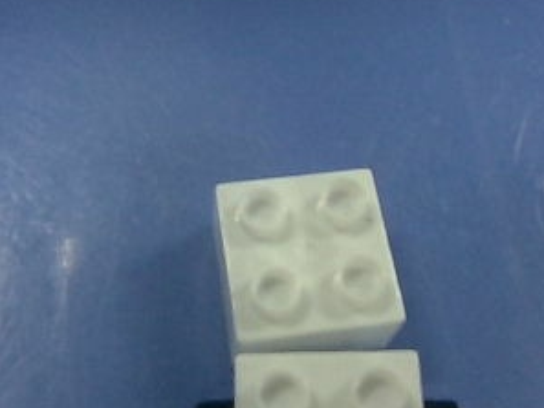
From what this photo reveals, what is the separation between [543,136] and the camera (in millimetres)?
204

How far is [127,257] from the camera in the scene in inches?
7.15

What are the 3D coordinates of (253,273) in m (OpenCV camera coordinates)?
(-0.003, 0.013, 0.161)

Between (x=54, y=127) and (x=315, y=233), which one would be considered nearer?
(x=315, y=233)

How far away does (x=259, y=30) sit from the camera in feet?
0.686

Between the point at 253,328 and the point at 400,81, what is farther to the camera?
the point at 400,81

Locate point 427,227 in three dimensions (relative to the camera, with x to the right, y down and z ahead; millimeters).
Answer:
(35, 5, 191)

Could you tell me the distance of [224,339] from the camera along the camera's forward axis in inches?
6.94

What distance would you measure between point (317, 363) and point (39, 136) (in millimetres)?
86

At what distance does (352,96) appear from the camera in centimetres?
20.4

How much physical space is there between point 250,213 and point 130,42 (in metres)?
0.063

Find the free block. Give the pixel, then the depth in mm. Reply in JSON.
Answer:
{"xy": [310, 284], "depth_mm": 162}

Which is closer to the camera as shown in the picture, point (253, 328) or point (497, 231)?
point (253, 328)

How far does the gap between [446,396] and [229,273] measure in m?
0.053

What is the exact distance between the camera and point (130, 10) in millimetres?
208

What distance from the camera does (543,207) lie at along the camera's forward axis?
0.643ft

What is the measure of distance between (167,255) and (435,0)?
9.7cm

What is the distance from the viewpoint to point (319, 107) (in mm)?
202
